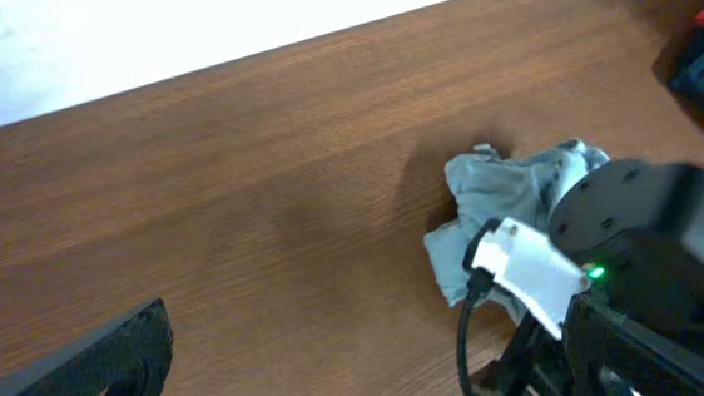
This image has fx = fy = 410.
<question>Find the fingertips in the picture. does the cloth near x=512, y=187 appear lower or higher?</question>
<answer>Higher.</answer>
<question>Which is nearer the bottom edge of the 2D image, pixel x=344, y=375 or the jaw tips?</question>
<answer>Pixel x=344, y=375.</answer>
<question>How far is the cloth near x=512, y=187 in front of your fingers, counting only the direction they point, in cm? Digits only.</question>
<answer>25.6</answer>
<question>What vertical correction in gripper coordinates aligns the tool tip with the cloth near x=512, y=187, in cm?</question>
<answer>down 10.0</answer>
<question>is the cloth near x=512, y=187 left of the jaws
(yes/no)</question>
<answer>No.</answer>
